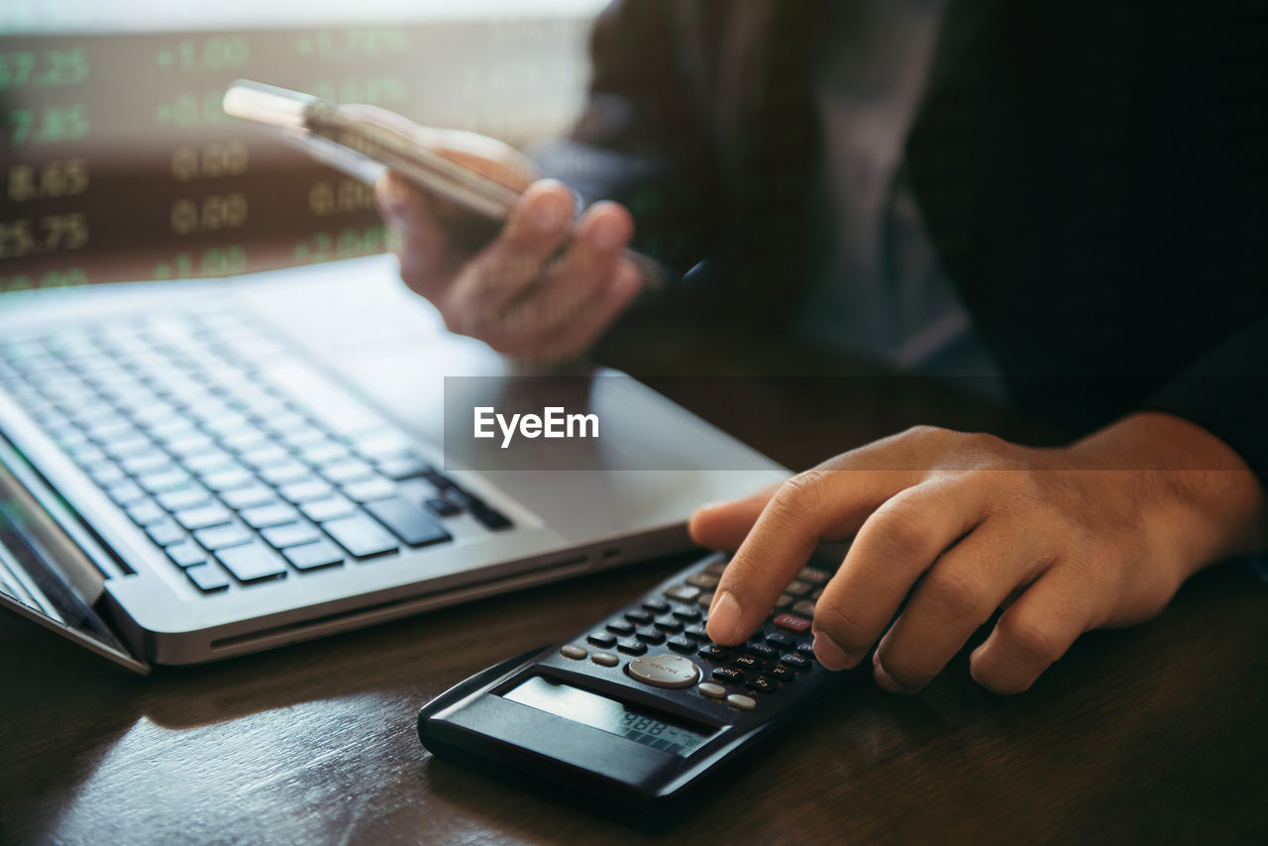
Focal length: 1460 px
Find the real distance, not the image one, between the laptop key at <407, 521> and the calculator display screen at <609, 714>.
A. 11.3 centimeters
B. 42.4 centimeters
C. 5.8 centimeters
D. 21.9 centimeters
A.
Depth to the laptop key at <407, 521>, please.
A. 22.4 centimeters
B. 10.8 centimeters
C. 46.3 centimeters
C.
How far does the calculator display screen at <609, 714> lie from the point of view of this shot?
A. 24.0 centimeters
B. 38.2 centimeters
B.
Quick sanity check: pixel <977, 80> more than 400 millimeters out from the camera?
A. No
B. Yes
B.
